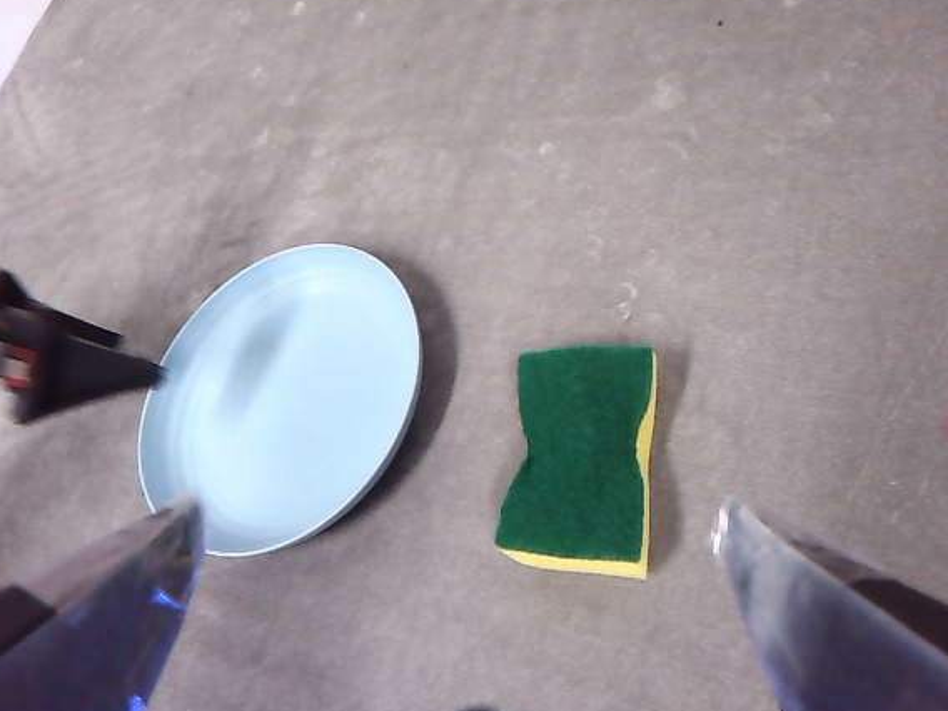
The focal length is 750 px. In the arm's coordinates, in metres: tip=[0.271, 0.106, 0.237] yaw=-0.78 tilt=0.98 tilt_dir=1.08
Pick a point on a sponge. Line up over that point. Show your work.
Sponge: pixel (578, 499)
Spot straight below the gripper: (674, 700)
Error right in the picture: about -0.024 m
Error up in the picture: about 0.077 m
Picture right, in the arm's axes = (cos(yaw), sin(yaw)) = (cos(-0.78), sin(-0.78)) = (0.711, -0.703)
Picture up, in the arm's axes = (-sin(yaw), cos(yaw)) = (0.703, 0.711)
Move = error right * picture right + error up * picture up = -0.024 * (0.711, -0.703) + 0.077 * (0.703, 0.711) = (0.037, 0.072) m
Goal = tip + move = (0.271, 0.106) + (0.037, 0.072) = (0.308, 0.178) m
Length of the move = sqrt(0.037^2 + 0.072^2) = 0.081 m
Lined up already (within 0.02 m)? 0.081 >= 0.02, so no
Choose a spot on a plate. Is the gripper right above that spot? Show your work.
Plate: pixel (277, 416)
Spot straight below the gripper: (674, 700)
Error right in the picture: about -0.217 m
Error up in the picture: about 0.172 m
Picture right, in the arm's axes = (cos(yaw), sin(yaw)) = (cos(-0.78), sin(-0.78)) = (0.711, -0.703)
Picture up, in the arm's axes = (-sin(yaw), cos(yaw)) = (0.703, 0.711)
Move = error right * picture right + error up * picture up = -0.217 * (0.711, -0.703) + 0.172 * (0.703, 0.711) = (-0.033, 0.275) m
Goal = tip + move = (0.271, 0.106) + (-0.033, 0.275) = (0.238, 0.381) m
Length of the move = sqrt((-0.033)^2 + 0.275^2) = 0.277 m
Lined up (within 0.02 m)? 0.277 >= 0.02, so no
